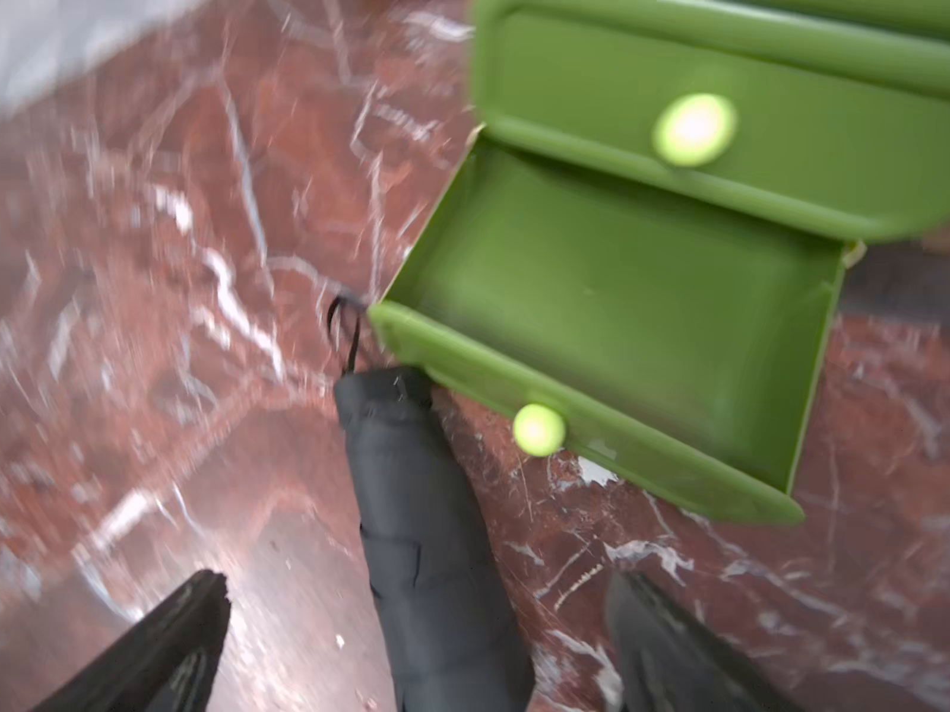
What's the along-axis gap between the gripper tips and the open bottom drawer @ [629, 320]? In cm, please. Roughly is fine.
17 centimetres.
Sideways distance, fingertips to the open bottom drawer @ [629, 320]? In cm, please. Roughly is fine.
13 centimetres to the right.
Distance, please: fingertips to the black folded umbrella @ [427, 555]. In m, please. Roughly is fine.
0.08 metres.
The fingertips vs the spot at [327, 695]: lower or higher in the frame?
Higher.
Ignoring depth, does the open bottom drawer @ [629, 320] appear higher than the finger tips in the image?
Yes.
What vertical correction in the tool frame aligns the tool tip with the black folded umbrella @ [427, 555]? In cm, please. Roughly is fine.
6 centimetres down.
